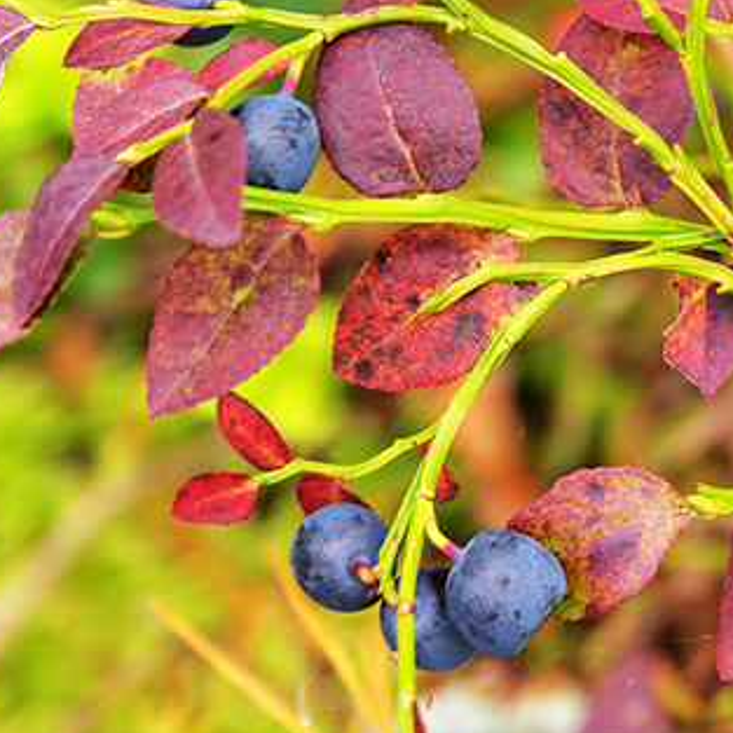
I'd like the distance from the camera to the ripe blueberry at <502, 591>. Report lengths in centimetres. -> Approx. 9.4cm.
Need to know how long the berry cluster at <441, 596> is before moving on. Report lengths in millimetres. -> Approx. 18mm.
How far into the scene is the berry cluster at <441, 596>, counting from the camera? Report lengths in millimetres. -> Approx. 102mm.
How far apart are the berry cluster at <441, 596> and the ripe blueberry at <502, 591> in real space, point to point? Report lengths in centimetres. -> Approx. 0.9cm.
